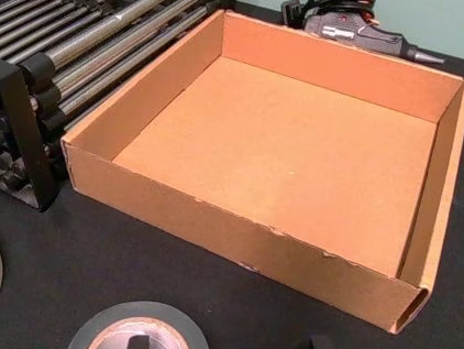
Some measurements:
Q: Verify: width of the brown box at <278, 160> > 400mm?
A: no
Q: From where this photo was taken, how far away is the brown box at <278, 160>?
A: 0.293m
